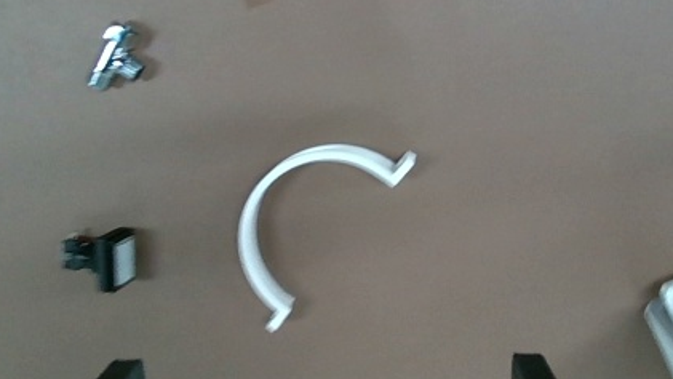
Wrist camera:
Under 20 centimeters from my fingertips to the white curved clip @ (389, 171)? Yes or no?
No
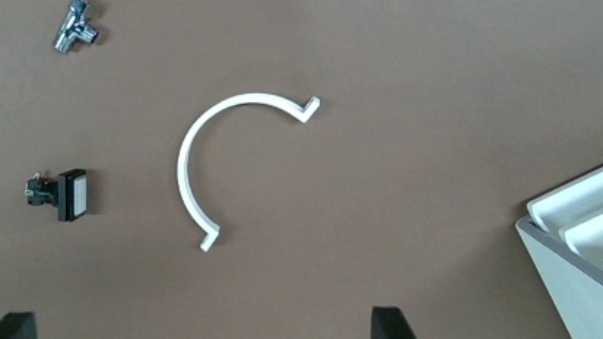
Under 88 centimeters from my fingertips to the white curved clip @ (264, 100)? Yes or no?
Yes
